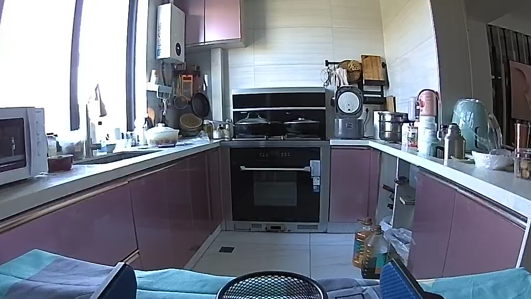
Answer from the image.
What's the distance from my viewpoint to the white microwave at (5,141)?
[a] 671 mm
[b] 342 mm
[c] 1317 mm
[a]

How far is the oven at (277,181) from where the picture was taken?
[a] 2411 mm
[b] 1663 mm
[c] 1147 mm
[a]

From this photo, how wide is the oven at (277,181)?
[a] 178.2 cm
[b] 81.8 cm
[b]

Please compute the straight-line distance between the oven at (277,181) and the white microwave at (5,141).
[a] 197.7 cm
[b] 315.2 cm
[a]

